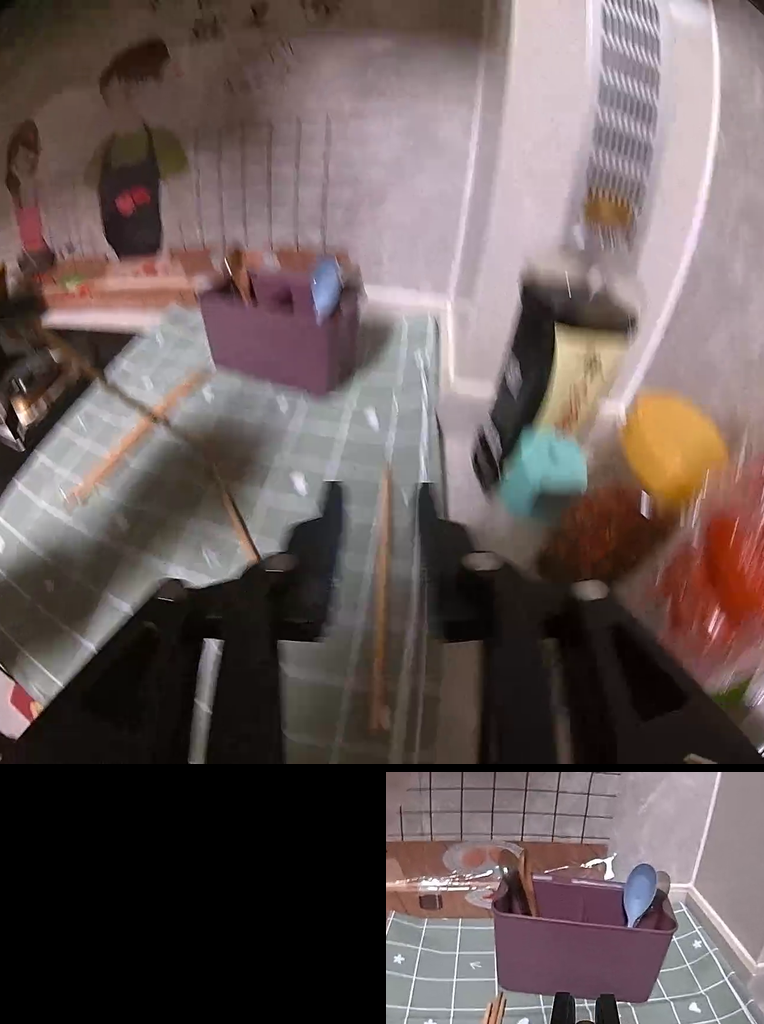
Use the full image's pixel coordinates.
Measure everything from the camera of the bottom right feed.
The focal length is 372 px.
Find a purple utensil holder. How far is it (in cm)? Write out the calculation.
Position in the image: (581, 951)
Opposite edges: (493, 928), (669, 945)
Apparent size = √((669 - 493)² + (945 - 928)²) = 177 px
Actual size ≈ 18.1 cm
Depth = focal length × actual size / apparent size = 372 × 18.1 / 177 = 38.0 cm
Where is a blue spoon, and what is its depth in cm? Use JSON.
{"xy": [638, 893], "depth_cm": 40.7}
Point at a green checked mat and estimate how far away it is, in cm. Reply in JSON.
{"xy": [424, 981], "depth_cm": 40.2}
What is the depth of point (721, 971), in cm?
45.0
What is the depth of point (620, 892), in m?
0.43
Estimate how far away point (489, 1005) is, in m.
0.38
